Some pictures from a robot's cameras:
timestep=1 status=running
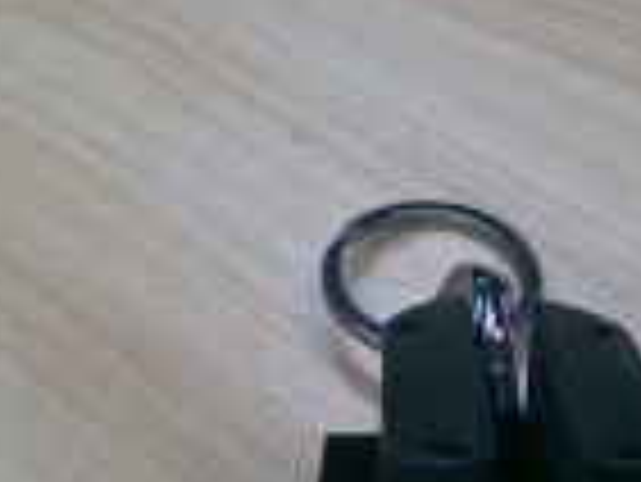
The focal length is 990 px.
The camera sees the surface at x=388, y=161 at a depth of 153 mm.
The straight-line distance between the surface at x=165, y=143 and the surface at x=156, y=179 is 7 mm.
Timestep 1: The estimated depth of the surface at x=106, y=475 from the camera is 127 mm.
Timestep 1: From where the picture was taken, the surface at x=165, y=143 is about 162 mm away.
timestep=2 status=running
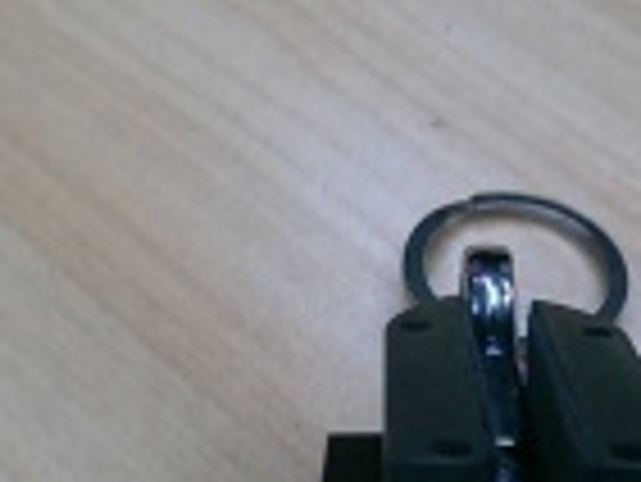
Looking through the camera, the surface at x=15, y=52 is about 168 mm away.
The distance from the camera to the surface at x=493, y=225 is 139 mm.
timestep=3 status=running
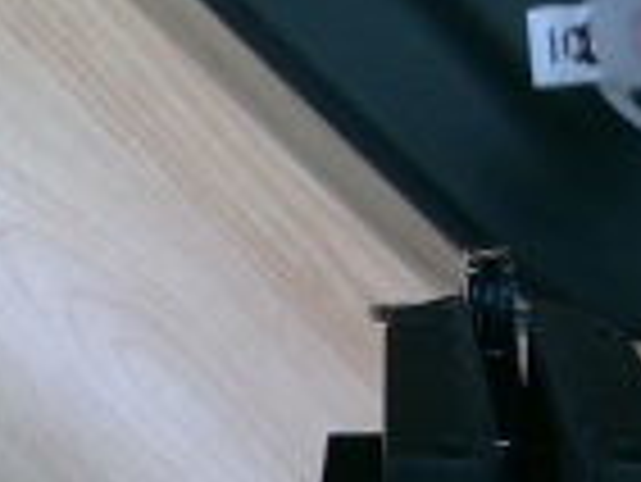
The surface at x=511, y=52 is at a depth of 297 mm.
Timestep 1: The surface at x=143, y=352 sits 138 mm from the camera.
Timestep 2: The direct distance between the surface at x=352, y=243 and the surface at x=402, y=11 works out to 47 mm.
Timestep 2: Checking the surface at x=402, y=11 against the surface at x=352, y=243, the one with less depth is the surface at x=352, y=243.
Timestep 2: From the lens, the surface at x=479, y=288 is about 110 mm away.
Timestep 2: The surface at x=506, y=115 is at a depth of 150 mm.
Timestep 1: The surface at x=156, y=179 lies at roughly 158 mm from the camera.
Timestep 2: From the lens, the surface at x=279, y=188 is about 146 mm away.
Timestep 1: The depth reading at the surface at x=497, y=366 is 102 mm.
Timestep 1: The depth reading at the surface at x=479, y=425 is 81 mm.
